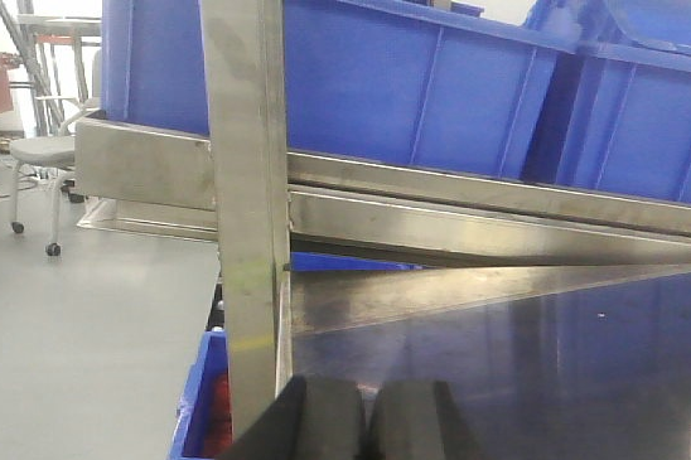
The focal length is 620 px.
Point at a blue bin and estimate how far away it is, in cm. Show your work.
Pixel: (638, 120)
Edge pixels: (646, 196), (667, 53)
Span in pixels = sqrt((667 - 646)**2 + (196 - 53)**2) = 145 px
Actual span ~ 14.9 cm
Distance from the camera = focal length * actual span / span in pixels = 620 * 14.9 / 145 = 63.7 cm
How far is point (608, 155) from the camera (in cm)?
67.4
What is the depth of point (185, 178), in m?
0.59
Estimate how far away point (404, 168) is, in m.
0.62
